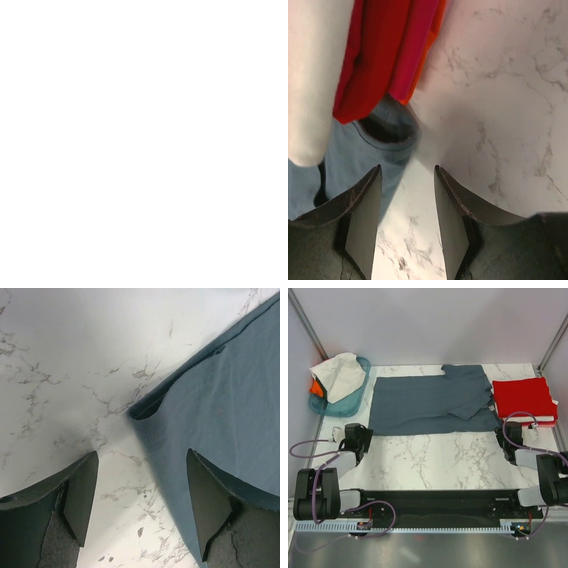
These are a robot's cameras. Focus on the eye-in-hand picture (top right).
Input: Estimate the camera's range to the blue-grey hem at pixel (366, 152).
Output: Roughly 17.3 cm.
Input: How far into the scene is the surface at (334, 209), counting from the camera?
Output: I'd say 8.0 cm.
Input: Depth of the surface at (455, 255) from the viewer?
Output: That's 8.4 cm.
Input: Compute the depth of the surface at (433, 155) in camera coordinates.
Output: 15.4 cm from the camera.
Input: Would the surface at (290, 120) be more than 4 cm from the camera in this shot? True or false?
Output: true
